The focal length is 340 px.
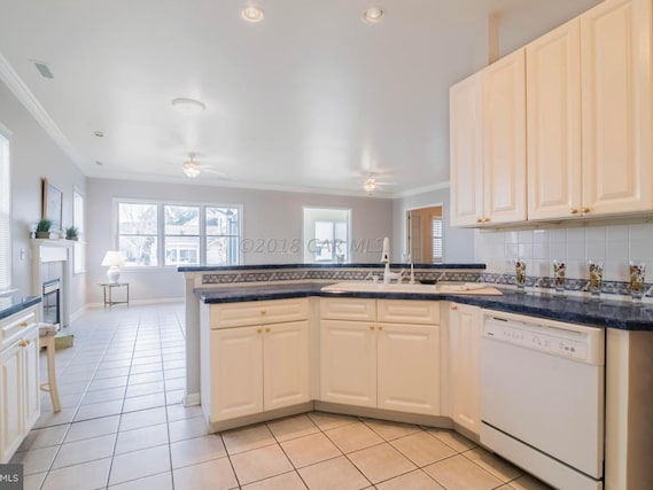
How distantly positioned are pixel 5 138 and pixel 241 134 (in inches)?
94.5

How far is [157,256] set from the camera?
7140mm

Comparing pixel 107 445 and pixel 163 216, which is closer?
pixel 107 445

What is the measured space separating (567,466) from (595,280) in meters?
1.01

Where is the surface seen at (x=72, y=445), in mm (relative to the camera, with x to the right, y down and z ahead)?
(-1529, 1210, 1965)

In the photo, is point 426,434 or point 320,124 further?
point 320,124

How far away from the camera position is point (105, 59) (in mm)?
2600

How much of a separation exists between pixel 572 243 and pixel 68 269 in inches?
243

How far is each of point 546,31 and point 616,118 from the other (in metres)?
1.16

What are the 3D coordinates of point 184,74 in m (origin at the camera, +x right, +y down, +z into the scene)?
(-1.22, -1.47, 2.85)

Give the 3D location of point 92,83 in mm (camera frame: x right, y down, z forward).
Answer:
(-2136, -1474, 2983)

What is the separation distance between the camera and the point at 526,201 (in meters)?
2.10

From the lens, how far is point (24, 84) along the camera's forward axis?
119 inches

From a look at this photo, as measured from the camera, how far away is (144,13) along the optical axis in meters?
2.09

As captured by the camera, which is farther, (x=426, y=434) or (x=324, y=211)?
(x=324, y=211)

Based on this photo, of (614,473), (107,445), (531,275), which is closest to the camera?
(614,473)

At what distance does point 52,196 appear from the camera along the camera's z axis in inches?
168

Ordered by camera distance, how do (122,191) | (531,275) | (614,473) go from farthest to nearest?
(122,191)
(531,275)
(614,473)

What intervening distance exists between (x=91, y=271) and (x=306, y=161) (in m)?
4.79

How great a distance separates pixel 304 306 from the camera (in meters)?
2.37

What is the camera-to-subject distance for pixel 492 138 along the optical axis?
88.2 inches

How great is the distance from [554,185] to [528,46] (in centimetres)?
85

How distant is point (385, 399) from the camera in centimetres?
228
